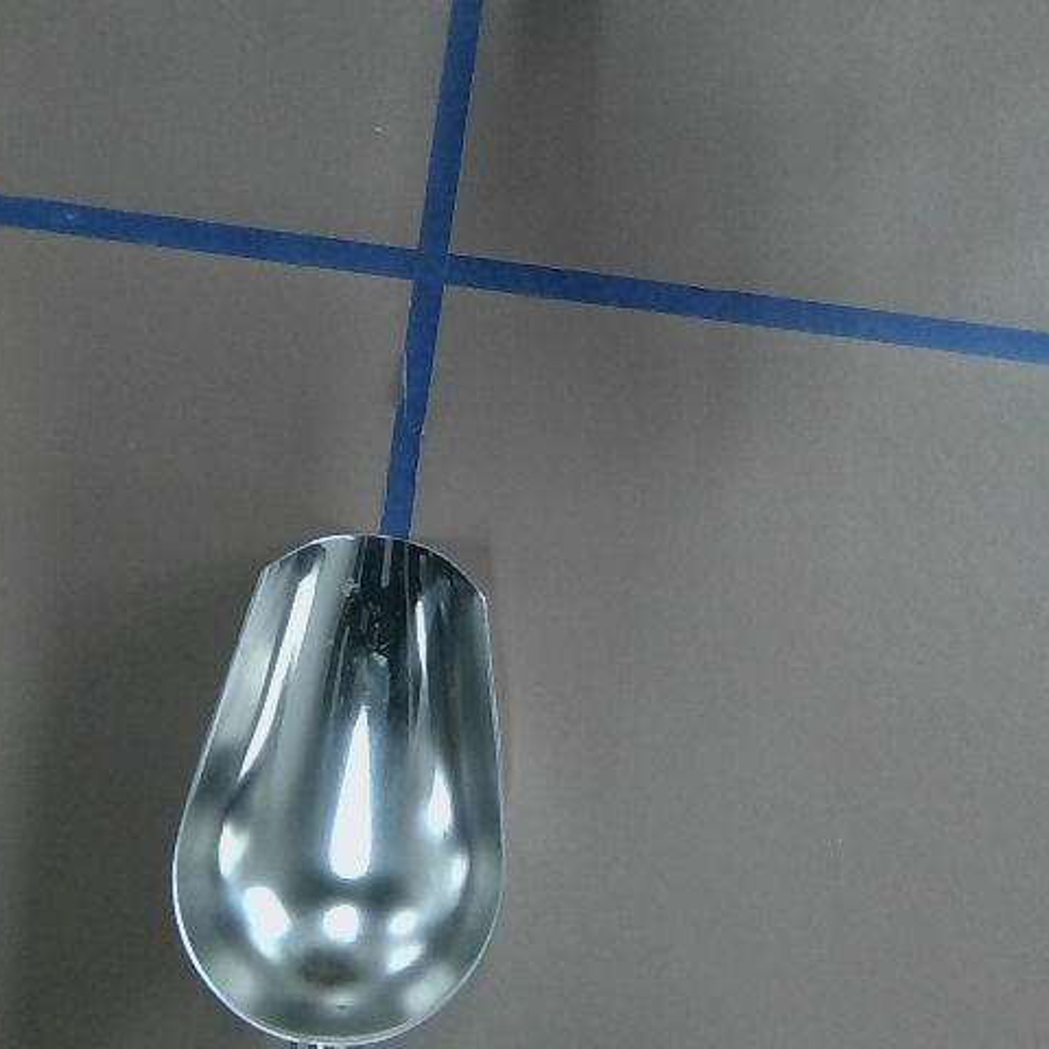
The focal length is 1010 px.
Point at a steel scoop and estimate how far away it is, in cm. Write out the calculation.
Pixel: (337, 809)
Edges: (189, 791), (501, 791)
Size in pixels = 501 - 189 = 312 px
Real size ≈ 9.6 cm
Depth = focal length * real size / size in pixels = 1010 * 9.6 / 312 = 31.1 cm
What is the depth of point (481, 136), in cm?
32.7
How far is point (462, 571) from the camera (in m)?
0.33
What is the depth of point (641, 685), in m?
0.33
